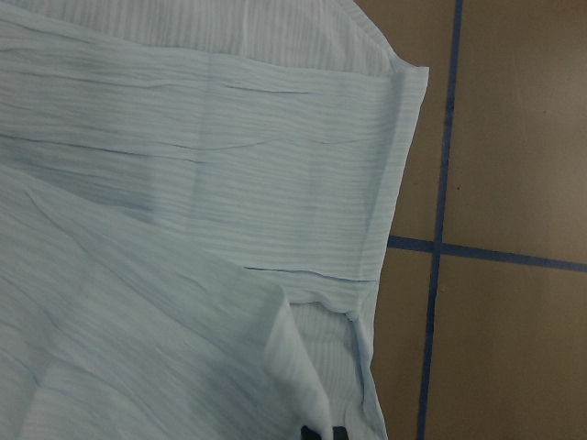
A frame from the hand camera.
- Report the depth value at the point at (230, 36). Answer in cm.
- About 27.4cm.
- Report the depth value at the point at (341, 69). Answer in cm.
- About 32.2cm.
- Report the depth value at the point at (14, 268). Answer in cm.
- About 21.2cm.
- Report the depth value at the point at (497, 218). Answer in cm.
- About 42.1cm.
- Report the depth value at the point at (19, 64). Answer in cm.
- About 21.5cm.
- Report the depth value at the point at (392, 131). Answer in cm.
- About 32.9cm.
